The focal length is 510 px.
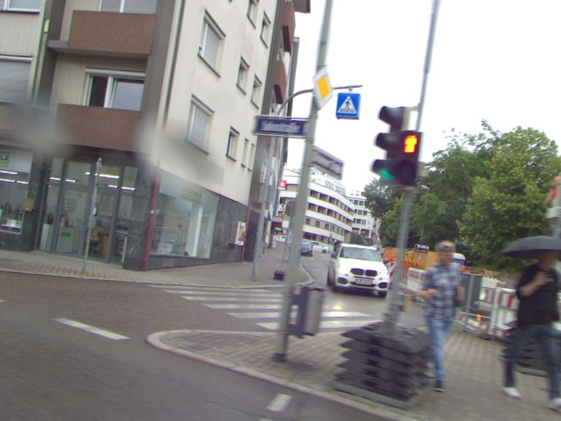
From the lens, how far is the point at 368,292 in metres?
19.8

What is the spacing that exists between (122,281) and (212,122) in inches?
345

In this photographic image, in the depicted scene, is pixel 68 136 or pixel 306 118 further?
pixel 68 136

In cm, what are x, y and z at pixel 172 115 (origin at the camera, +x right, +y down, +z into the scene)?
(-350, -294, 1705)

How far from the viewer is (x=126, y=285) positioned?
12.4m

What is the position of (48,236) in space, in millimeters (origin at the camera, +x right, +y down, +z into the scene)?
(-8031, 900, 18081)

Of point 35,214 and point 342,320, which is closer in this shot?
point 342,320

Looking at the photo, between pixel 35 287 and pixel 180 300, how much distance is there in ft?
9.62

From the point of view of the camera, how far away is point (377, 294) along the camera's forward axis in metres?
18.6

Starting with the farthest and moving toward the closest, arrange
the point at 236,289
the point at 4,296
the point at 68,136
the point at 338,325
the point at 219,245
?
the point at 219,245 → the point at 68,136 → the point at 236,289 → the point at 338,325 → the point at 4,296

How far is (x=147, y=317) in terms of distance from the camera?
8.61 meters

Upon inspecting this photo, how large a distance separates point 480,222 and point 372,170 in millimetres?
29790

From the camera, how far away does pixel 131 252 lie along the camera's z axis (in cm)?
1609

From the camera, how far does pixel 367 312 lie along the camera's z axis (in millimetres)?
12999

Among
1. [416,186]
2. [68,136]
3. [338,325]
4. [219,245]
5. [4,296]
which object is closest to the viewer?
[416,186]

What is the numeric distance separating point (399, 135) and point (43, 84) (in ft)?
49.2

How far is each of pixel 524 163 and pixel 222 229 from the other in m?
20.3

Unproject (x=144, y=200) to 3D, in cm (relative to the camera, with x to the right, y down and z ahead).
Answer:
(-420, -28, 1614)

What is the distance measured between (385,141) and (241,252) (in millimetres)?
20134

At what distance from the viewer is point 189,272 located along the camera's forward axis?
17818mm

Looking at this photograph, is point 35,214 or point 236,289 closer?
point 236,289

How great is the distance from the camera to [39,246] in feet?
56.6

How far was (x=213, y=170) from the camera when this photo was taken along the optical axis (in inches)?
821
